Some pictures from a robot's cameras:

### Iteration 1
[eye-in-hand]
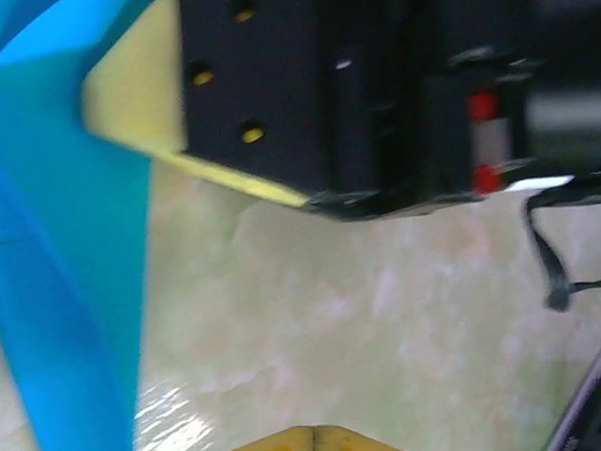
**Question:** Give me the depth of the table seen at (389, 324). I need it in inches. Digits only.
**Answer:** 9.0


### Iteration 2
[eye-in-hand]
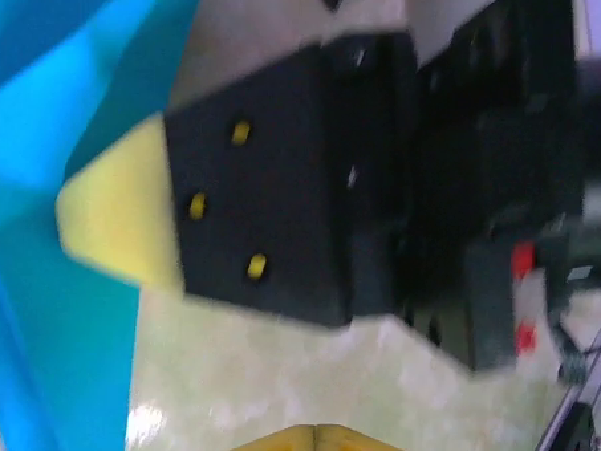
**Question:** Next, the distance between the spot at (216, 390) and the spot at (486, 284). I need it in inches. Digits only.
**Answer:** 3.9

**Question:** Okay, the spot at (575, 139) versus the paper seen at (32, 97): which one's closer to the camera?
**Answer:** spot at (575, 139)

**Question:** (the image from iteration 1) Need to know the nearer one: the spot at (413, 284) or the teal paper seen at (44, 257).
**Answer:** teal paper seen at (44, 257)


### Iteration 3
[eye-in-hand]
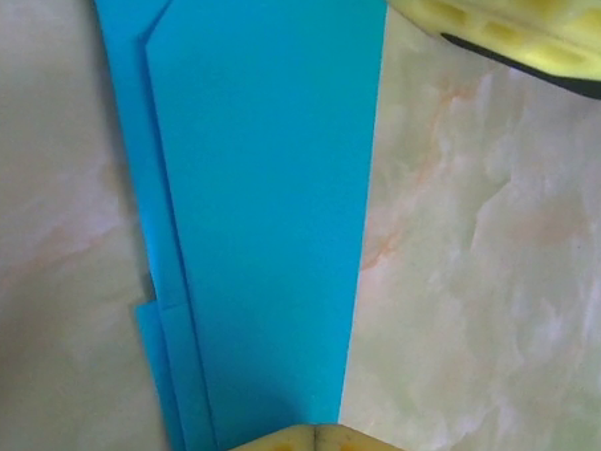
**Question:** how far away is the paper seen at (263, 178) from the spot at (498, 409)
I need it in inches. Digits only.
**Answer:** 3.9

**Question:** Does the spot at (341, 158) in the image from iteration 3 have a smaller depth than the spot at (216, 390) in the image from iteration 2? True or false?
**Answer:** True


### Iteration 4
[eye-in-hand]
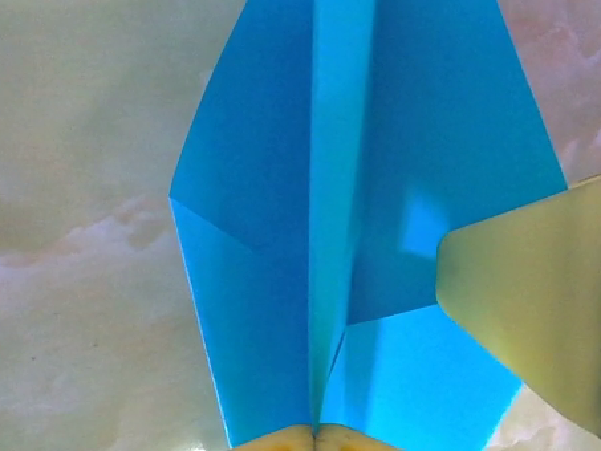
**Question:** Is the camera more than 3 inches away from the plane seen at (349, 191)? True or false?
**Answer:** True

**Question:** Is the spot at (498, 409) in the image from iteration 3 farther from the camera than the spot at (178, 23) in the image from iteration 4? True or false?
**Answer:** True

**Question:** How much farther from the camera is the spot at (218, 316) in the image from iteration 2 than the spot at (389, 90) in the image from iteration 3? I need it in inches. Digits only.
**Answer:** 1.9

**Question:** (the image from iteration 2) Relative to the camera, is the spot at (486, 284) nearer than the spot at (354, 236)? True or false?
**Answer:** True

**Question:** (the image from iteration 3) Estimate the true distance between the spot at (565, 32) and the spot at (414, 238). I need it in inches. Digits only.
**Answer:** 1.9

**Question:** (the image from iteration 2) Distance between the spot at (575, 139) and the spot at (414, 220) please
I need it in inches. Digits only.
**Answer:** 1.4

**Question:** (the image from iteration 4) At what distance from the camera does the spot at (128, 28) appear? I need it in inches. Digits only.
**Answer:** 3.9

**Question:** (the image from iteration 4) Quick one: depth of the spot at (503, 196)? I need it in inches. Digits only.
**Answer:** 3.9

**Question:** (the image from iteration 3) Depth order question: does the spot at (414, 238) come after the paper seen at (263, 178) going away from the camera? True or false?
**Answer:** True

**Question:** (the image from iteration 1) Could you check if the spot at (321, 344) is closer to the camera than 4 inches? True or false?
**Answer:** False

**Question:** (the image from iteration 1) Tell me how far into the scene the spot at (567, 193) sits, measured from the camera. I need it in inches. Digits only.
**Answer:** 5.7

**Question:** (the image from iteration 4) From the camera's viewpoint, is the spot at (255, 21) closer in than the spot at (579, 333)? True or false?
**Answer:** False

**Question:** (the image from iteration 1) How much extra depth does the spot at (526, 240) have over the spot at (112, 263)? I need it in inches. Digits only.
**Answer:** 7.1

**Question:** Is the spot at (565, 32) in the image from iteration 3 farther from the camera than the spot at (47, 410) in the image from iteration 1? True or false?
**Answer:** False

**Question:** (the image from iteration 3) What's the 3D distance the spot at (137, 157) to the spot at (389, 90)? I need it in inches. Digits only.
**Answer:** 2.3

